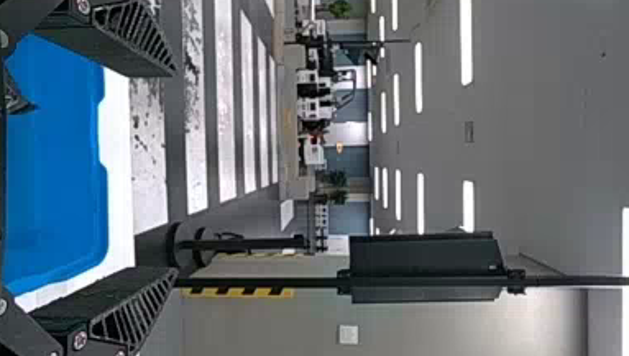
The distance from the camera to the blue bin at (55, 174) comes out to 1.3 ft.
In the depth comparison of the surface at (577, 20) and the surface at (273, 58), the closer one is the surface at (577, 20).
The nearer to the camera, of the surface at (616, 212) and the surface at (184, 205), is the surface at (616, 212).
